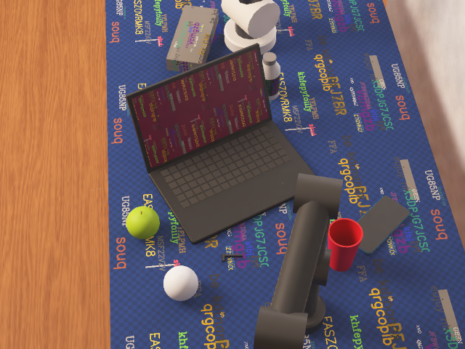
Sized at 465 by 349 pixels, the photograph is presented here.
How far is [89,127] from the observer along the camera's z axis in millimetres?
2855

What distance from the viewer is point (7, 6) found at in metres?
3.245

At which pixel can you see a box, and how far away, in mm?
[192, 38], 1988 mm

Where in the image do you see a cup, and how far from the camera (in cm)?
(344, 237), 162.1 cm

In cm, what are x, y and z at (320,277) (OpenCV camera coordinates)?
(14.8, 17.4, 139.5)

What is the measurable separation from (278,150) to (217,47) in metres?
0.366

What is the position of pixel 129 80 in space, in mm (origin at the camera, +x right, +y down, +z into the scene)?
(-244, -223, 1957)

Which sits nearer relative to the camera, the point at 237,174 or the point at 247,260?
the point at 247,260

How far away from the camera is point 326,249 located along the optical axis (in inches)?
55.63

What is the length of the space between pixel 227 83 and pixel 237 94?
36 millimetres

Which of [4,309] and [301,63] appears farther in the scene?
[4,309]

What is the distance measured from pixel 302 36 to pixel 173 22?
327mm

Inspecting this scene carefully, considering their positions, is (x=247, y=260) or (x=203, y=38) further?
(x=203, y=38)

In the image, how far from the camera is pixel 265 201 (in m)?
1.723

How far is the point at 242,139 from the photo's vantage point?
5.991 feet

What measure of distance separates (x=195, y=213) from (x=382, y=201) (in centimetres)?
39.1

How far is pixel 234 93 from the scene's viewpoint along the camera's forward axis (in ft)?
5.850

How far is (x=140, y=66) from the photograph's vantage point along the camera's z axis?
1985 millimetres

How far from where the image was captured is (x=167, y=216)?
5.629 ft
